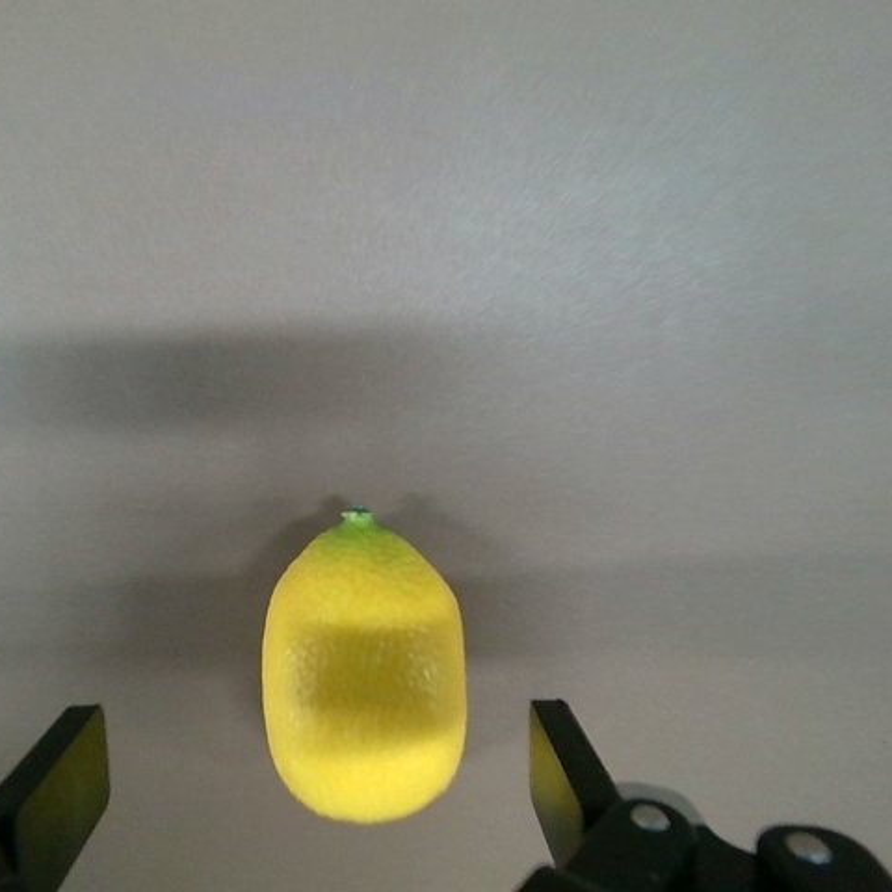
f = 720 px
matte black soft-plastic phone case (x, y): not in this picture
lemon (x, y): (363,669)
